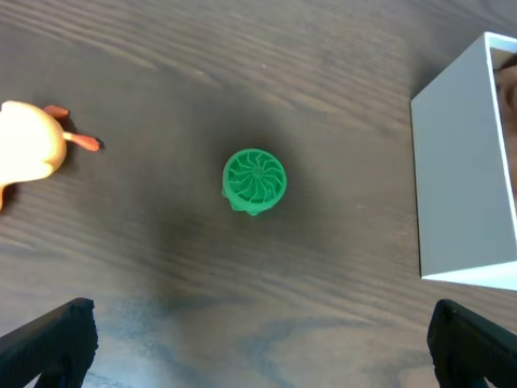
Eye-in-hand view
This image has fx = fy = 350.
**Question:** What direction, left or right, puts the gripper in line with the box at (465, 178)?
**Answer:** right

**Question:** What direction, left or right, puts the gripper in line with the yellow duck toy at (3, 162)?
**Answer:** left

**Question:** How far ahead, along the approach direction, is the yellow duck toy at (3, 162) from the gripper fingers?
**Answer:** 150 millimetres

**Question:** Would the hand remain short of the box at (465, 178) following a 400 millimetres forward move along its axis?
**Answer:** no

